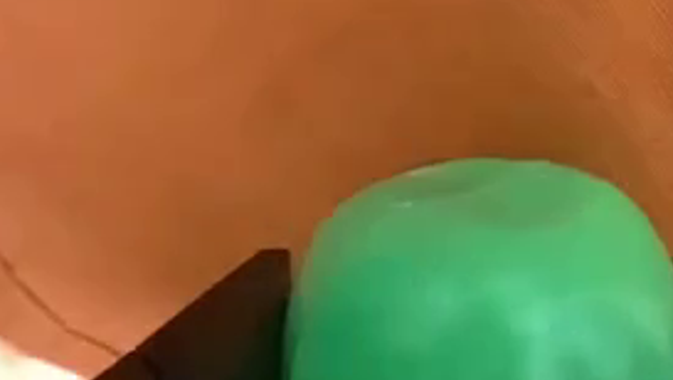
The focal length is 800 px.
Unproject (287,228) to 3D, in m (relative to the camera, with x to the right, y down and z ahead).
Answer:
(-0.008, 0.006, 0.129)

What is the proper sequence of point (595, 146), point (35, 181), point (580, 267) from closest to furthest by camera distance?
point (580, 267) → point (595, 146) → point (35, 181)

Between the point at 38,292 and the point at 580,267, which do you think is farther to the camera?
the point at 38,292

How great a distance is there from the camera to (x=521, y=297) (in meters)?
0.076

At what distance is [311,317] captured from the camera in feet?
0.281

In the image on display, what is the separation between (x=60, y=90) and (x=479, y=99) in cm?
6.8

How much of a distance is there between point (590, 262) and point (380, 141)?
0.158ft

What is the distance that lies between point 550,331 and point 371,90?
0.054 metres

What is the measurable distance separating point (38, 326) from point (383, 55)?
0.076 meters

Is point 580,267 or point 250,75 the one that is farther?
point 250,75

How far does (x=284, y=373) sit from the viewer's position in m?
0.088

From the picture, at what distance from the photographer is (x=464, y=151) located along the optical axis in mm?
118

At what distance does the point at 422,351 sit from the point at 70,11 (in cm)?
8.3

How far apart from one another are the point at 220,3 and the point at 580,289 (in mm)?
71

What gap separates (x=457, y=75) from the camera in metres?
0.114

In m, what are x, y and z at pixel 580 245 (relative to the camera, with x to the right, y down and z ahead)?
(0.025, 0.006, 0.080)

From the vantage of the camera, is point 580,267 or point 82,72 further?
point 82,72

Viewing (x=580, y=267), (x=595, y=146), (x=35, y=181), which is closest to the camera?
(x=580, y=267)

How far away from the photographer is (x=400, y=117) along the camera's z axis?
11.8 cm

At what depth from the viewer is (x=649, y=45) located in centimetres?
10.5

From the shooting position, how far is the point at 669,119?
10.8cm

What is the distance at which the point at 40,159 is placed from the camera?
13.6 cm

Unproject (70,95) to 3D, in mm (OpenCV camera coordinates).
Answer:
(-43, -15, 132)
